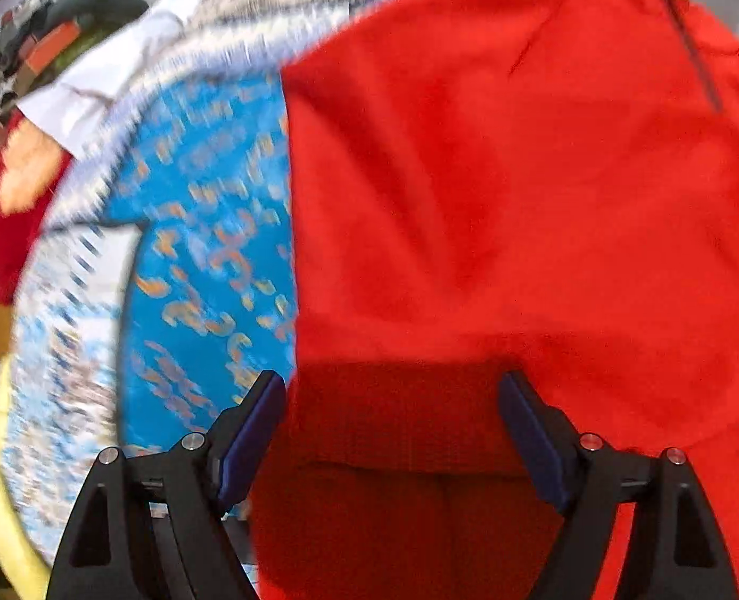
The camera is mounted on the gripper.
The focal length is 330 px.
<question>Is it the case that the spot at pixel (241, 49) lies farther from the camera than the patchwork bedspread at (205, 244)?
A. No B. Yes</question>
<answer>B</answer>
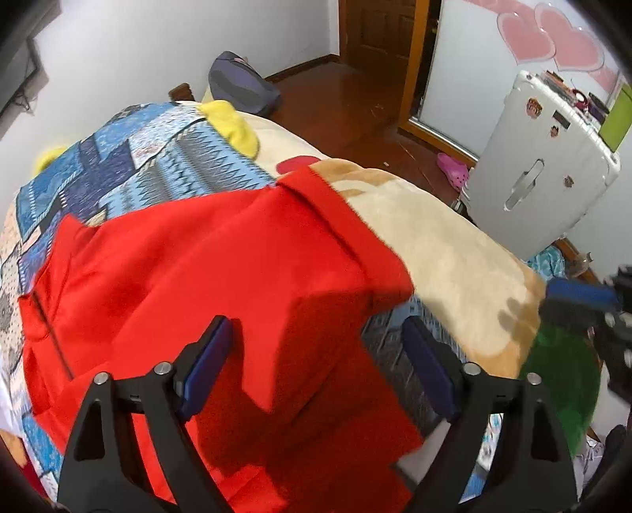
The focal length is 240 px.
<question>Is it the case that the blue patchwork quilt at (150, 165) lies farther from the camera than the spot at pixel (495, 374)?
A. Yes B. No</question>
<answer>A</answer>
